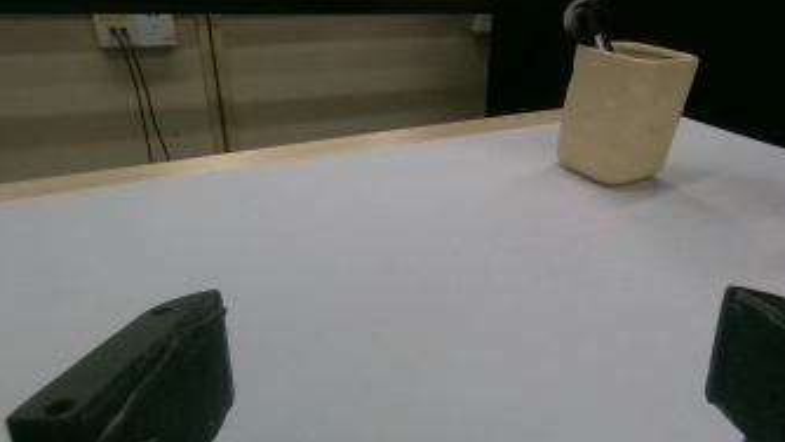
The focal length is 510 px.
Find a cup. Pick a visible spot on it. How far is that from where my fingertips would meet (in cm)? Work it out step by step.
Where the fingertips would meet: at (462, 309), depth ≈ 11.4 cm
Cup: at (624, 109), depth ≈ 41.9 cm
Ahead = object depth − fingertip depth = 41.9 − 11.4 = 30.5 cm
Right of the fingertips ≈ 15.9 cm
Down from the fingertips ≈ -14.4 cm
Total distance = √(ahead² + right² + down²) = √(30.5² + 15.9² + (-14.4)²) = 37.3 cm
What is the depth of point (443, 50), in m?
1.780
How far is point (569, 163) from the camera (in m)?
0.478
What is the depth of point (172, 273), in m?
0.301
